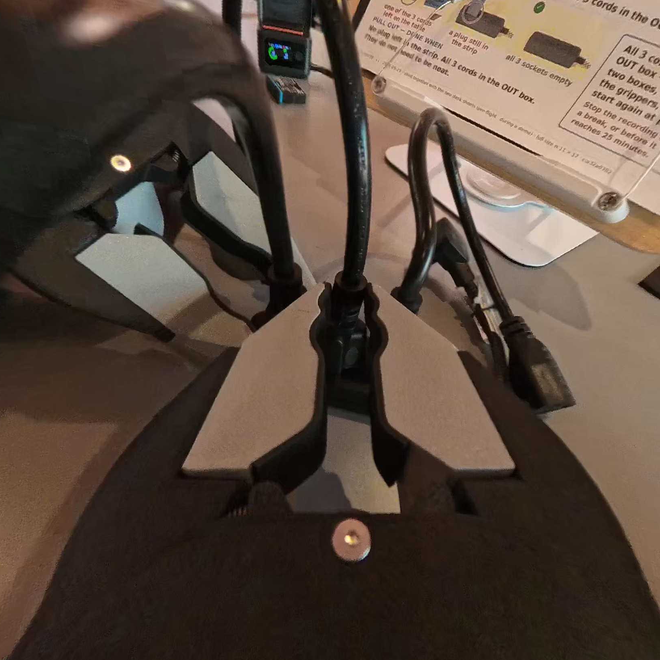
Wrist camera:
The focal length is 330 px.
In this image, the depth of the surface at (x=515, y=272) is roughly 0.284 meters.
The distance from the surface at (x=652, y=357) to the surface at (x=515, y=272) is 0.123 meters.
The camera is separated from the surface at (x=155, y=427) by 0.075 meters.
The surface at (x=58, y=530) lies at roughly 0.148 meters from the camera.
